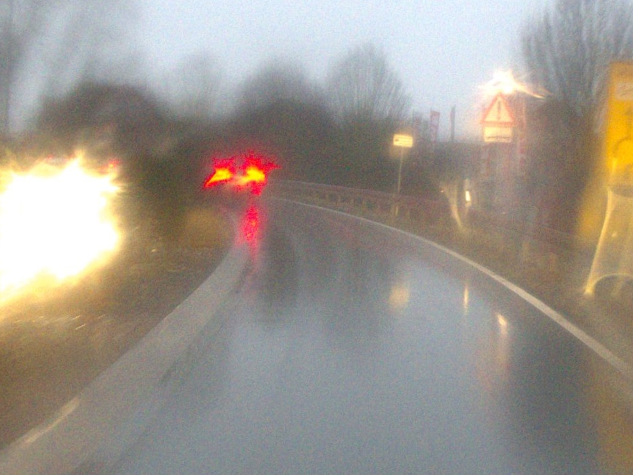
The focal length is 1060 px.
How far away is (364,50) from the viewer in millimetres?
49047

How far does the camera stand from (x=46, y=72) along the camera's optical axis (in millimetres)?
7257

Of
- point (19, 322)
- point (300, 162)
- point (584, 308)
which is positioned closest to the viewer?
point (19, 322)

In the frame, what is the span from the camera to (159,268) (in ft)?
46.4

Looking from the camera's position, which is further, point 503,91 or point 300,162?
point 300,162

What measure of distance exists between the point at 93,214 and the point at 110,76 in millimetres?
937

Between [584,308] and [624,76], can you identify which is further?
[624,76]

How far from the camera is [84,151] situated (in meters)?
7.73

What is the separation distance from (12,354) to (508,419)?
1570cm

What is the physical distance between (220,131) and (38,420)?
1750cm

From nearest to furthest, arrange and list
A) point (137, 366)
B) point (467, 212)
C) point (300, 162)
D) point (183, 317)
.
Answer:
point (137, 366)
point (183, 317)
point (467, 212)
point (300, 162)

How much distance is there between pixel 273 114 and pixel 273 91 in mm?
1391

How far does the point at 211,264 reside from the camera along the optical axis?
15.7m

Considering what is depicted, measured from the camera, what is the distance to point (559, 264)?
1806cm

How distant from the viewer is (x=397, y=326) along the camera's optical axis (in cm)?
3291

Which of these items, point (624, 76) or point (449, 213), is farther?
point (449, 213)

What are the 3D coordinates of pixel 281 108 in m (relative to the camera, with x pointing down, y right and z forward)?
(-6.83, -1.96, 58.91)

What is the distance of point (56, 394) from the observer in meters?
6.71

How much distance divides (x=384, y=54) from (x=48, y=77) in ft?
142

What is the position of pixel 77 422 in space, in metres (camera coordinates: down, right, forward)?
(0.97, -1.31, 6.07)

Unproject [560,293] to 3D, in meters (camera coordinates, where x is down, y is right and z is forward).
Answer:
(0.71, 3.22, 13.86)

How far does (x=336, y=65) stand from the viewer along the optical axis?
49.0 meters

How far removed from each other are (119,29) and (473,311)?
14.7 m
